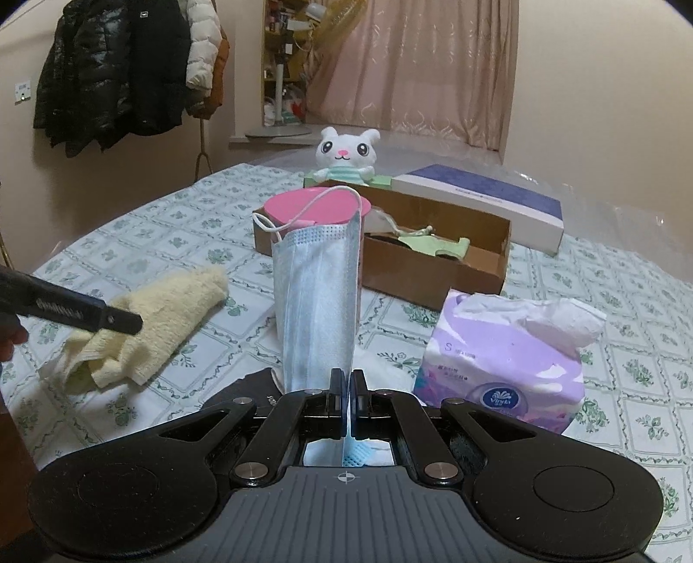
Query: Okay, how far behind the spot at pixel (228, 216) does the spot at pixel (255, 59) sit (mm)? No need to be exact.
Result: 939 mm
Query: From this vantage point, how far off is the spot at pixel (429, 186) (mm)? No need to be exact.
Result: 602 mm
Query: Tell me the distance between the camera and the spot at pixel (561, 73). Answer in mm. No need to be exact.
Result: 868 mm
Query: distance the spot at pixel (188, 397) and the spot at pixel (255, 59)
Answer in mm. No need to be exact.
Result: 2033 mm
Query: Camera-to-spot at pixel (188, 397) range (mm)? No need to be exact.
Result: 251 mm
Query: does the spot at pixel (609, 289) exceed 700 mm in distance from the camera
Write 1 for yes and 0 for no.
Result: 0
Query: Distance from camera to the spot at pixel (536, 198): does it exceed 1000 mm? Write 1 for yes and 0 for no.
Result: 0
Query: Determine the distance from the spot at pixel (609, 289) to the spot at pixel (429, 186). Answer in mm. No need to be exact.
Result: 399 mm
